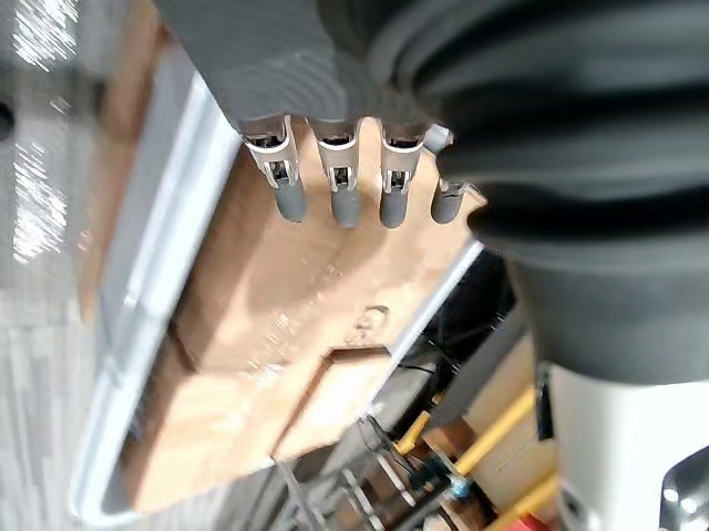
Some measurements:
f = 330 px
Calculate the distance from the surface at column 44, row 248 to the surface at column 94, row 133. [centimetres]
Around 25.5 centimetres.
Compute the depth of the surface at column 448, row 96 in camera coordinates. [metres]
The surface at column 448, row 96 sits about 0.062 metres away.
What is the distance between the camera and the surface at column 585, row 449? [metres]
0.064 metres from the camera.
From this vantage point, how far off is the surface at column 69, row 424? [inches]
The surface at column 69, row 424 sits about 36.7 inches away.
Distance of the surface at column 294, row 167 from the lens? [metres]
It's about 0.144 metres away.
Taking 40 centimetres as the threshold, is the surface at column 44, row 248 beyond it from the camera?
yes
